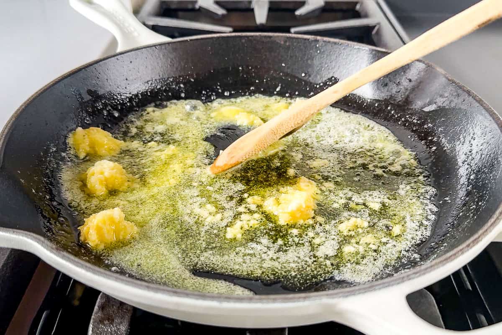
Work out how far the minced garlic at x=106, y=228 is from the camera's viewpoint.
32.4 centimetres.
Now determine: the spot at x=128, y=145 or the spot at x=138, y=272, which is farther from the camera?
The spot at x=128, y=145.
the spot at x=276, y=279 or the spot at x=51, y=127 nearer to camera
The spot at x=276, y=279.
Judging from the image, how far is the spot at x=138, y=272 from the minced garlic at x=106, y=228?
2.9 centimetres.
